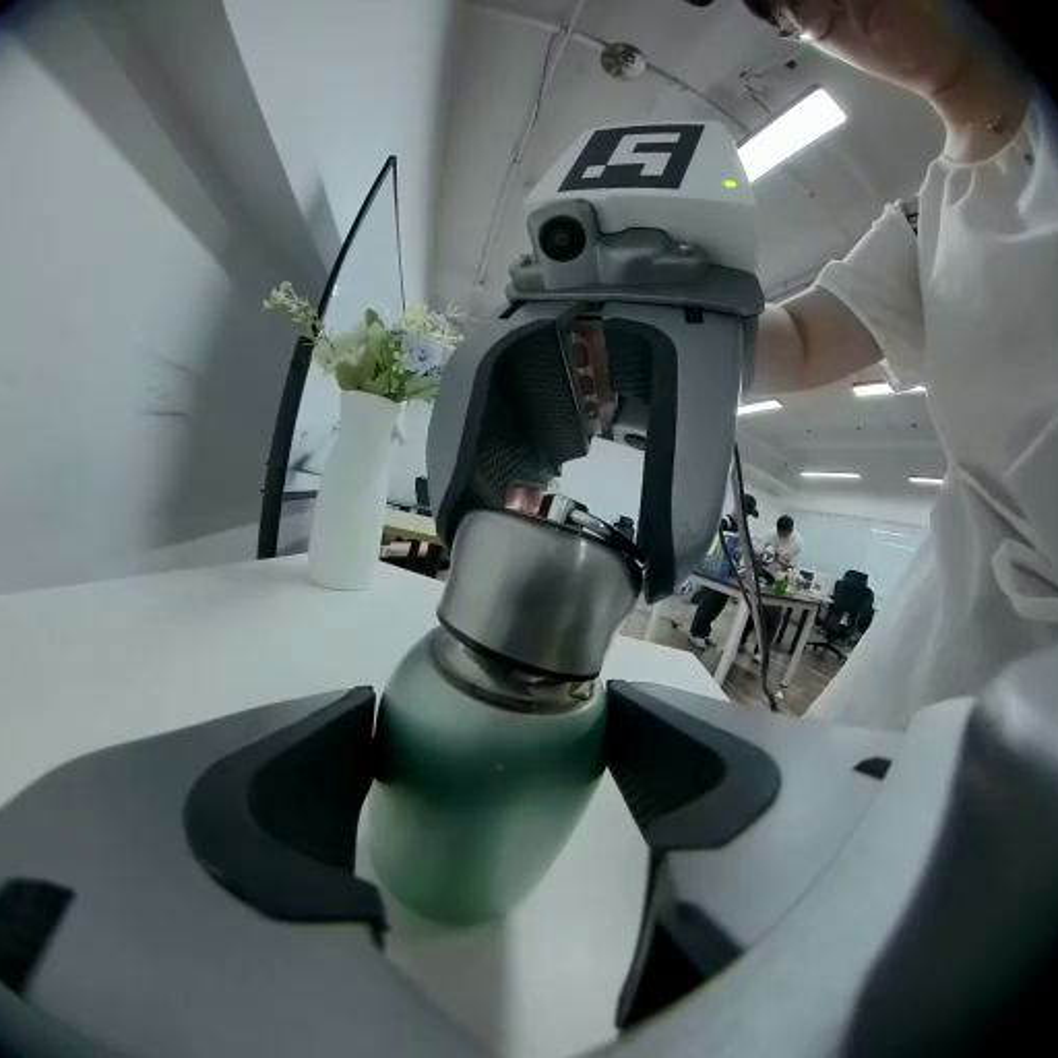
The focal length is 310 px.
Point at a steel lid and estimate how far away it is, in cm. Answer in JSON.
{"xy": [538, 589], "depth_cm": 7.4}
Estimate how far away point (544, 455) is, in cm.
15.9
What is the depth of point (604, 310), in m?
0.098
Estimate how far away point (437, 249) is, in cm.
261.7
